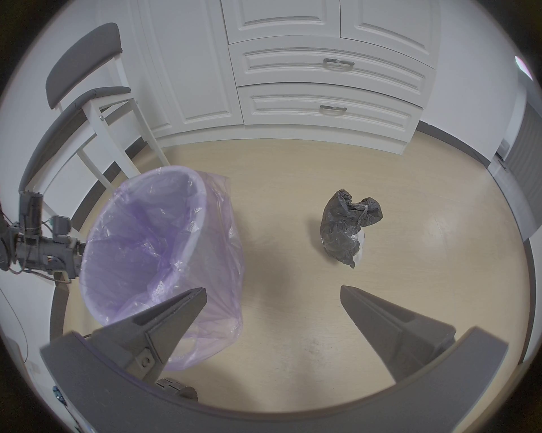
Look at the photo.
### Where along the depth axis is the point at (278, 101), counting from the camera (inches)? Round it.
It's about 20 inches away.

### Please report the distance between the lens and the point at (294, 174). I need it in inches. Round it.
20 inches or so.

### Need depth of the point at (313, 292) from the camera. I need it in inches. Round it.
12 inches or so.

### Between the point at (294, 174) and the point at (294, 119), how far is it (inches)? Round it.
About 11 inches.

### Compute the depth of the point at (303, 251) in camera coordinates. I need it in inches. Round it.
The depth is 14 inches.

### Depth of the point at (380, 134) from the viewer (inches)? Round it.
Estimated at 20 inches.

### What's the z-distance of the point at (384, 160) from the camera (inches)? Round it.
About 21 inches.

